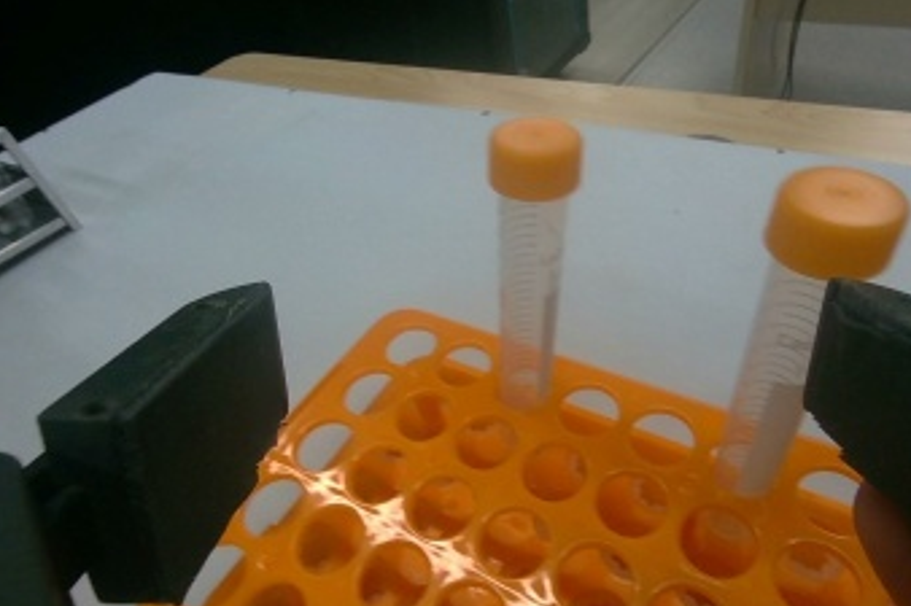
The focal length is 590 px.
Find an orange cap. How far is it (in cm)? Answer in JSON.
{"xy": [839, 214], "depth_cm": 9.7}
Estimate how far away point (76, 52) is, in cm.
82.8
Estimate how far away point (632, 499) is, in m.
0.156
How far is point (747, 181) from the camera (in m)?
0.323
